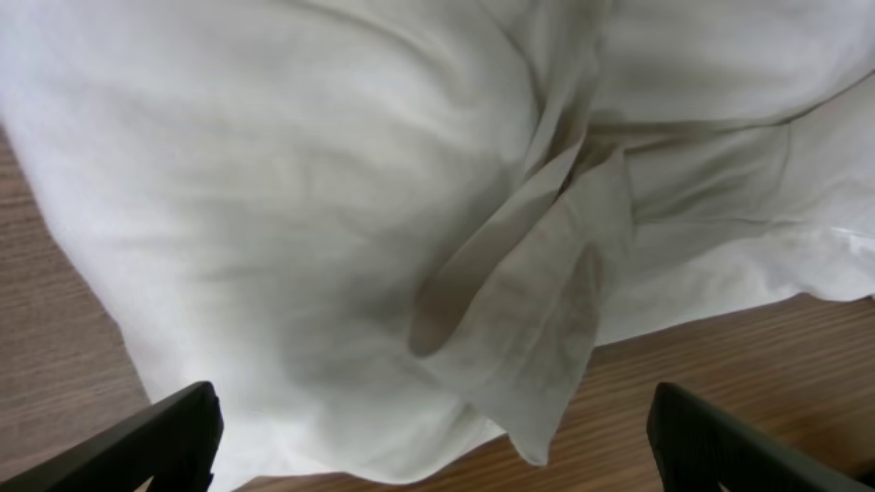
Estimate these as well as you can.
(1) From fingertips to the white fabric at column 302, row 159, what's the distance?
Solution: 7.1 centimeters
